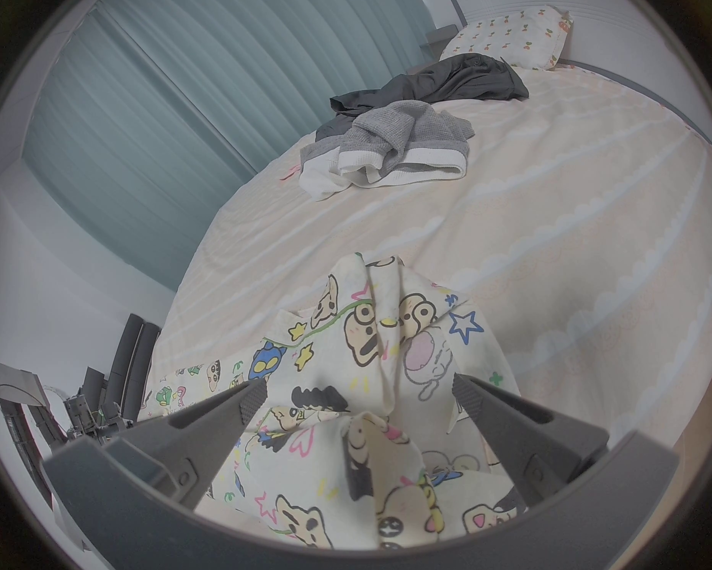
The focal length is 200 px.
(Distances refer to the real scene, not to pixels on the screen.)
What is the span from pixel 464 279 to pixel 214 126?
1.643 meters

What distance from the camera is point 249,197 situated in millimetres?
761

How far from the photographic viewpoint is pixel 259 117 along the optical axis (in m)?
0.965

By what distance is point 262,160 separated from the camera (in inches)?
46.72

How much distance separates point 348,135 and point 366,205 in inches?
4.15

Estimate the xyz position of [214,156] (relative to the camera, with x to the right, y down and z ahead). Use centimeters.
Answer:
(-100.5, -90.9, 106.2)

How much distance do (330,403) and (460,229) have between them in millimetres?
179

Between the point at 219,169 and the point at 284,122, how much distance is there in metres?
0.588

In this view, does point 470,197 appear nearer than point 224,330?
Yes

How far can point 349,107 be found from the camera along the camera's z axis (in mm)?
325

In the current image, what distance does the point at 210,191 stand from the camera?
1239 millimetres

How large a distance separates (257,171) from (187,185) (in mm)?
591

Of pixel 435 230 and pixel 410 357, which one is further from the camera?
pixel 435 230

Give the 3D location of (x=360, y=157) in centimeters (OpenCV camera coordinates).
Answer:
(0.6, -16.6, 23.1)

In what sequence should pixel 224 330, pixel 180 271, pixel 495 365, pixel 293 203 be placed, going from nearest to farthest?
pixel 495 365, pixel 224 330, pixel 293 203, pixel 180 271

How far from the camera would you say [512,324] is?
11.2 centimetres

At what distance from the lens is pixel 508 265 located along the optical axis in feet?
0.435

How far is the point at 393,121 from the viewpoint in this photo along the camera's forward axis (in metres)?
0.212

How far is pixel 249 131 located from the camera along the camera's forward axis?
1014 mm

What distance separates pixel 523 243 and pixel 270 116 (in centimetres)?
153.6

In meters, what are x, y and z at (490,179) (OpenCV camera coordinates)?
(0.150, -0.117, 0.179)

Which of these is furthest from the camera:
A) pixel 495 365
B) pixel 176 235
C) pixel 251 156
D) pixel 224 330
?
pixel 176 235

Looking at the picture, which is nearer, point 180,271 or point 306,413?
point 306,413
